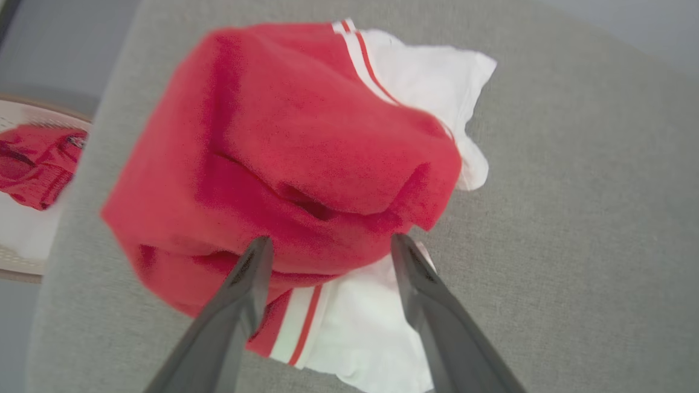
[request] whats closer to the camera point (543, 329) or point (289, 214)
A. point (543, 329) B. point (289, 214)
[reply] B
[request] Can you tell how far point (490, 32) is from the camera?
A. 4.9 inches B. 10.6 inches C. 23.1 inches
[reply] B
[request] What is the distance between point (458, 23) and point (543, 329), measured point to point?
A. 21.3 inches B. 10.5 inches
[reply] B
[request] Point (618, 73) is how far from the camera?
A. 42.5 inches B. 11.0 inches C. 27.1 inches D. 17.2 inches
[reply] B
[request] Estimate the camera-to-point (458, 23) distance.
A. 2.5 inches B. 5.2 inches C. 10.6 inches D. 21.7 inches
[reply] C
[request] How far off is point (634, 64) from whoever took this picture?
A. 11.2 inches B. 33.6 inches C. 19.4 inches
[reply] A
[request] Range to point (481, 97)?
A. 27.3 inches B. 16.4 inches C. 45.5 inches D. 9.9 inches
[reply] D
